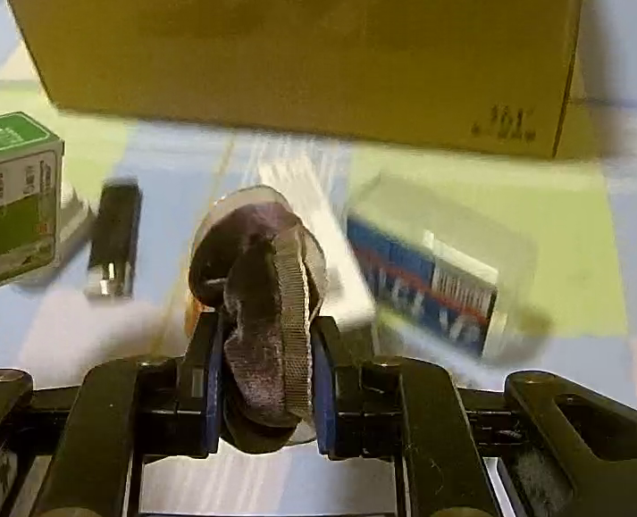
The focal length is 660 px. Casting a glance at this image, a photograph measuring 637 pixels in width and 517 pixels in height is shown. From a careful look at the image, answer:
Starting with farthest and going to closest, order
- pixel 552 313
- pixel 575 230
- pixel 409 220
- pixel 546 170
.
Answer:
pixel 546 170 > pixel 575 230 > pixel 552 313 > pixel 409 220

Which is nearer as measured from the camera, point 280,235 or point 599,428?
point 599,428

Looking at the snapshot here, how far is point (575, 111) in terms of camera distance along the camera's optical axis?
0.399m

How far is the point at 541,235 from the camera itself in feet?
1.123

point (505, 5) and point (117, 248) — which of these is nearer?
point (505, 5)

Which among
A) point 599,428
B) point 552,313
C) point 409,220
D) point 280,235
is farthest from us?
point 552,313

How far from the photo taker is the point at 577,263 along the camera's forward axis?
32.9cm

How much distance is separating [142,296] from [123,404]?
262mm

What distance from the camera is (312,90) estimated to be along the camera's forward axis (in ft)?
1.217

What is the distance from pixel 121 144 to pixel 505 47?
0.806 feet

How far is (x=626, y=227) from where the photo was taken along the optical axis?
0.340 m

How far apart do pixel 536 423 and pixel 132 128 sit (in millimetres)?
387

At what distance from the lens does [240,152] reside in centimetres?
40.2

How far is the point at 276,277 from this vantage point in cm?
13.2

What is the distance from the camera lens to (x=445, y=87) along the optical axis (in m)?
0.348

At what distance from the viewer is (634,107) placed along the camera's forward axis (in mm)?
397

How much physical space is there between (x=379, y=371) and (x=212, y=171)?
30.7cm

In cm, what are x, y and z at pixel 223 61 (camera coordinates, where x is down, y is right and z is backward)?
(-11.2, -5.4, -36.8)

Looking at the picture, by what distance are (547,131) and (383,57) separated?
0.102 metres

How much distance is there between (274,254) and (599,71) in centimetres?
37.4

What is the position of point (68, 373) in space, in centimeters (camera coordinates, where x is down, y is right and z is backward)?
(5.9, -12.1, -30.9)

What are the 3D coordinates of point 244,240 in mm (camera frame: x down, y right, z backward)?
(-4, -16, -142)

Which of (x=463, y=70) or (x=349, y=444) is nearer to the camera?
(x=349, y=444)
